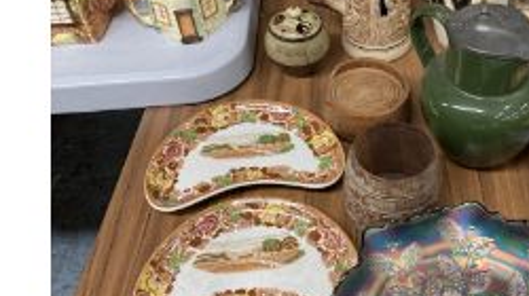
Along the camera's viewing axis, the floral border plate seen at (x=242, y=267) is 77.8 centimetres out.
